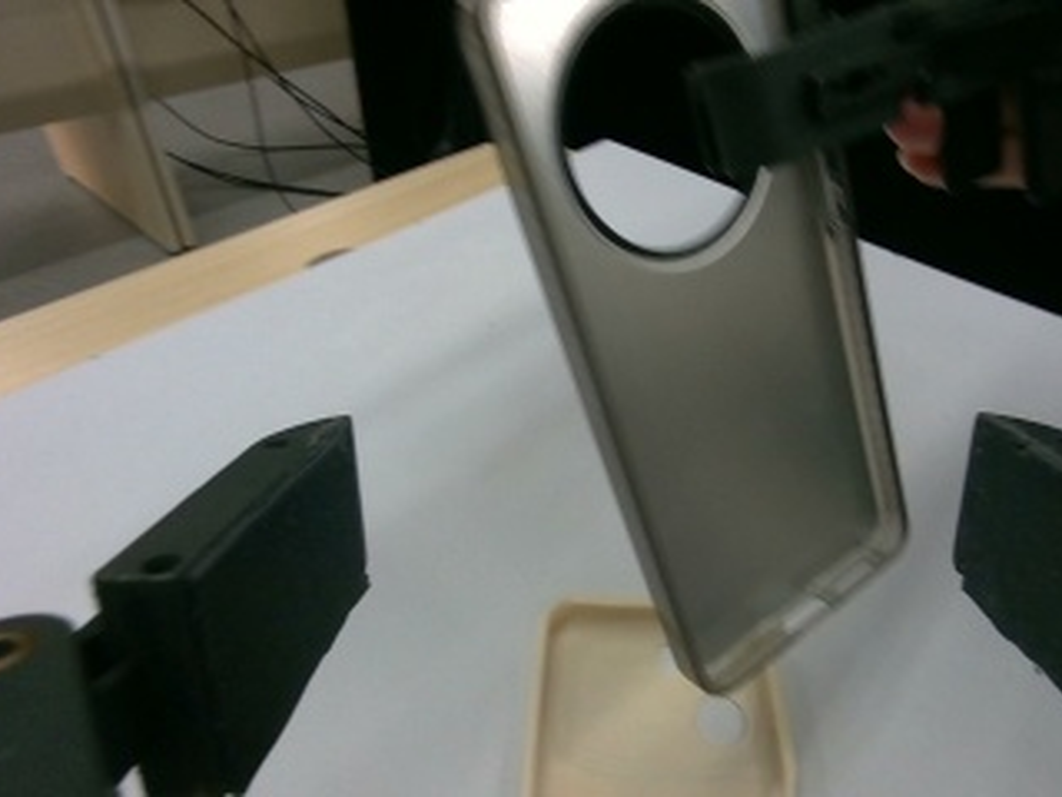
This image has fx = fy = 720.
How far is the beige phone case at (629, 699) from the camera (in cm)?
24.3
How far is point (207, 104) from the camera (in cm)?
214.7
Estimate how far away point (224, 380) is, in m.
0.343
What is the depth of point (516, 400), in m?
0.350
